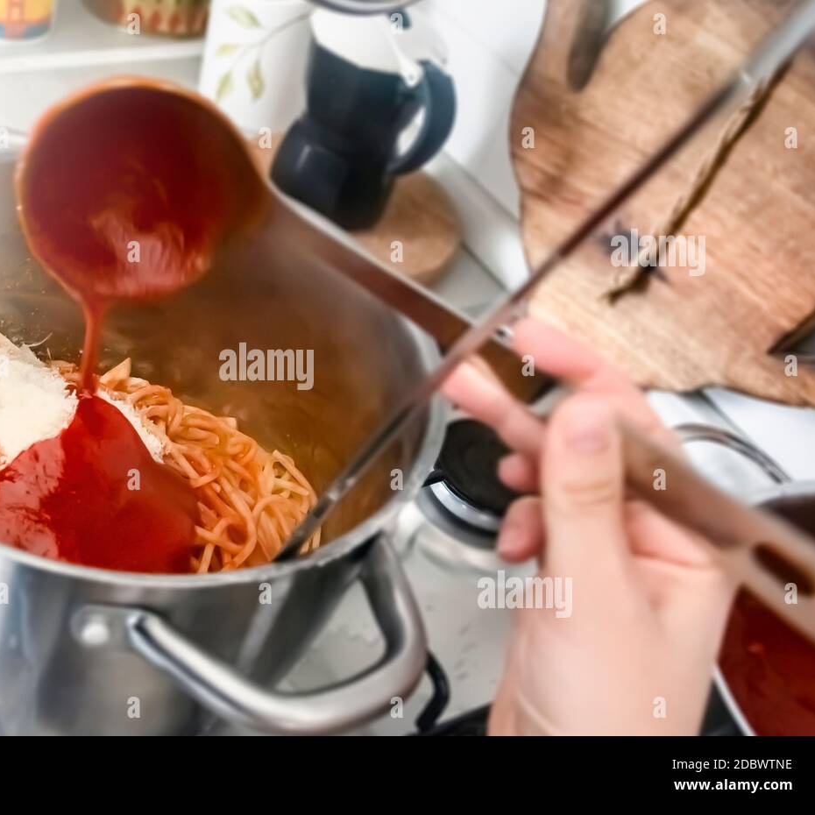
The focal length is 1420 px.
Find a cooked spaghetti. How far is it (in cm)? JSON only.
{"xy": [170, 427], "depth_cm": 66.4}
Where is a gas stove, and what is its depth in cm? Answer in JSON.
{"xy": [331, 658], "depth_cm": 60.5}
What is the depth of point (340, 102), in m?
0.703
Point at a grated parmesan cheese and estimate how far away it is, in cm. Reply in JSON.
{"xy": [7, 394], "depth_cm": 62.2}
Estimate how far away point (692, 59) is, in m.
0.681
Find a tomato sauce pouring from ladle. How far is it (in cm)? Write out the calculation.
Location: (107, 250)
Endpoints: (80, 561), (148, 82)
Span in the image = sqrt((148 - 80)^2 + (561 - 82)^2) = 484 px
Actual span: about 19.5 cm
Distance = focal length * actual span / span in the image = 1420 * 19.5 / 484 = 57.2 cm
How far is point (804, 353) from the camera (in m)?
0.677
